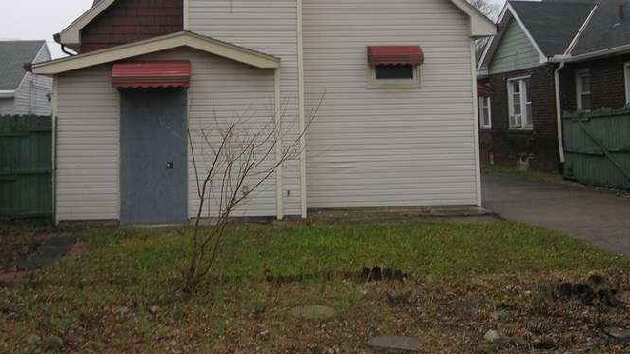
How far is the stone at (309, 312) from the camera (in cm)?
554.7
